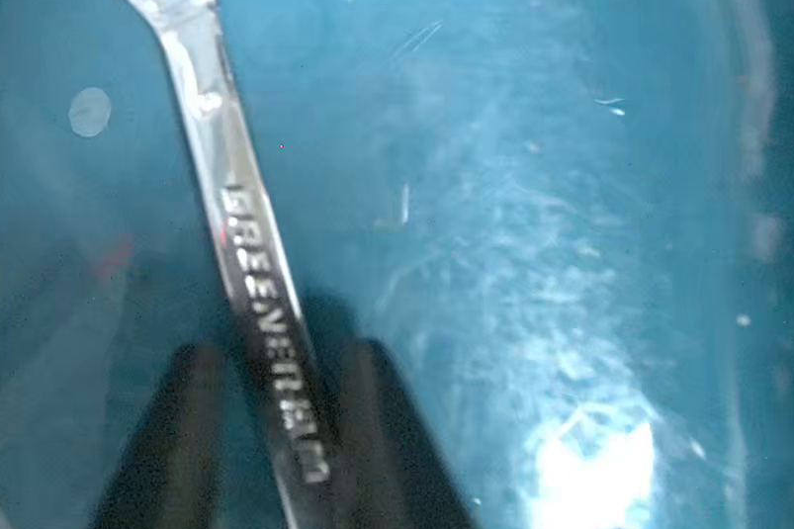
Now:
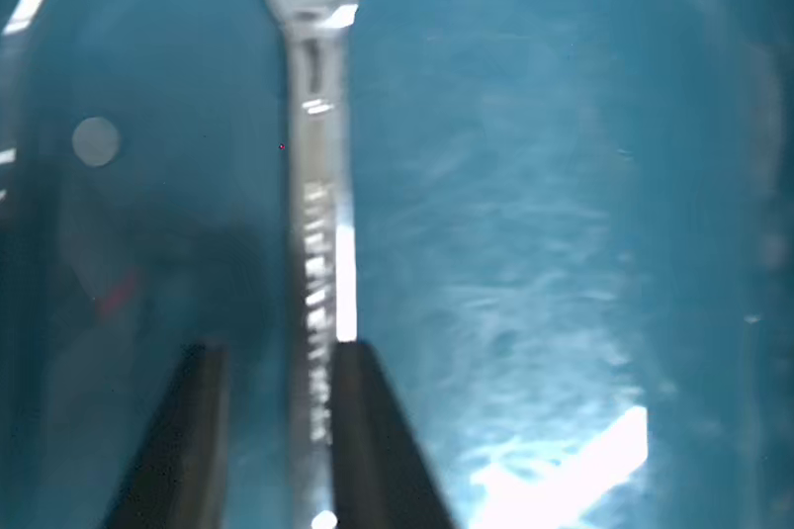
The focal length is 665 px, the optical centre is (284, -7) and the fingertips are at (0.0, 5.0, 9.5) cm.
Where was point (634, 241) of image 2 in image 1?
[596, 231]
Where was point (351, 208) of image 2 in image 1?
[267, 210]
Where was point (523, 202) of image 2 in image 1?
[462, 189]
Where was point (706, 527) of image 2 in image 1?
out of view
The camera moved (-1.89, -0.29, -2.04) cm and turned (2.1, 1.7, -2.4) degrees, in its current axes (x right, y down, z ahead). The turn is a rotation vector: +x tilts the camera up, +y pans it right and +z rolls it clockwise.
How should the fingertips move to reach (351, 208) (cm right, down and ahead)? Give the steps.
Match in image 1: (267, 210)
Lens distortion: small
With the camera's turn undone = (267, 210) rotated by (-2.1, -1.7, 2.4) degrees = (237, 236)
Parallax in x = 237 - 351 = -114 px
Pixels from centre = 237 - 284 = -47 px
Depth = (focal length × move right - pixels from centre × move ahead) / parallax = (665 × (-1.89) - (-47) × (-2.04)) / (-114) = (-1256.85 - 95.88) / (-114) = -1352.73 / (-114) = 11.9 cm
Right of the camera ≈ 1.2 cm
Down from the camera ≈ 3.6 cm
Offset = (right, down, depth) - fingertips = (1.2, 3.6, 11.9) - (0.0, 5.0, 9.5) = (1.2, -1.4, 2.4) cm
Between the fingers? no
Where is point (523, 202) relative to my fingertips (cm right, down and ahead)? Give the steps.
Match in image 1: (462, 189)
Lens distortion: small
With the camera's turn undone = (462, 189) rotated by (-2.1, -1.7, 2.4) degrees = (434, 221)
Parallax in x = 434 - 523 = -89 px
Pixels from centre = 434 - 284 = 150 px
Depth = (focal length × move right - pixels from centre × move ahead) / parallax = (665 × (-1.89) - 150 × (-2.04)) / (-89) = (-1256.85 - (-306)) / (-89) = -950.85 / (-89) = 10.7 cm
Right of the camera ≈ 3.9 cm
Down from the camera ≈ 3.1 cm
Offset = (right, down, depth) - fingertips = (3.9, 3.1, 10.7) - (0.0, 5.0, 9.5) = (3.9, -1.9, 1.2) cm
Between the fingers? no
